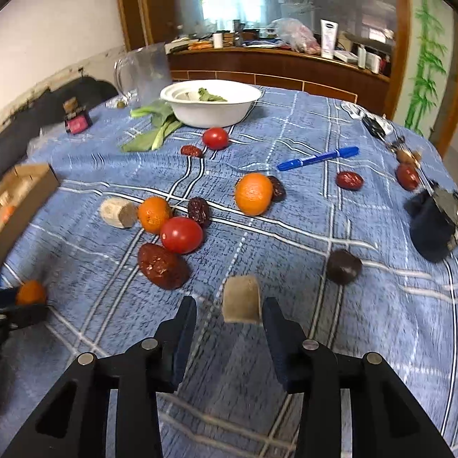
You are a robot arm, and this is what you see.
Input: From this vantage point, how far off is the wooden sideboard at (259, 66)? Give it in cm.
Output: 63.0cm
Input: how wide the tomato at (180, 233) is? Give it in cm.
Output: 3.2cm
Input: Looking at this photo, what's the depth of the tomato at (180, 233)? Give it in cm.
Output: 15.6cm
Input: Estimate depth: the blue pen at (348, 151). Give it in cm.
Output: 24.0cm
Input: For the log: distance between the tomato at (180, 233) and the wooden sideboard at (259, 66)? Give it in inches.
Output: 33.3in
